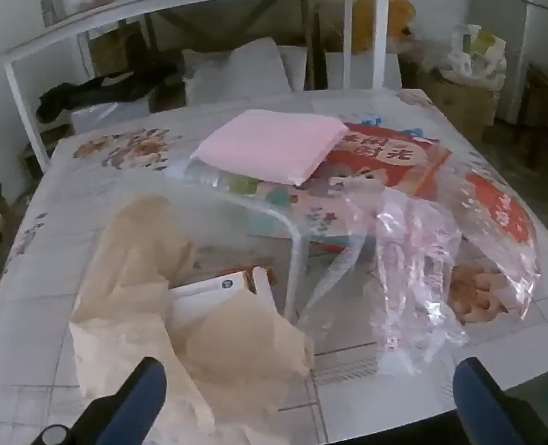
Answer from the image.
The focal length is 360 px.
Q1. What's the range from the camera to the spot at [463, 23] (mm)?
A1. The spot at [463, 23] sits about 1688 millimeters away.

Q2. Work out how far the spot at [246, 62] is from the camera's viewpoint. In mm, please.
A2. Around 1262 millimeters.

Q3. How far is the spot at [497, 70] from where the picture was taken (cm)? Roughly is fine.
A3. Somewhere near 136 centimeters.

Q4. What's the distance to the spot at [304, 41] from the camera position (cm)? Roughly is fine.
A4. Somewhere near 142 centimeters.

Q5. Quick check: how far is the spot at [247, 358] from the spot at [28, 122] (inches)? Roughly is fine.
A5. Best guess: 44 inches.

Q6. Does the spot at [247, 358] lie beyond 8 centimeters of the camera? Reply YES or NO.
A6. YES

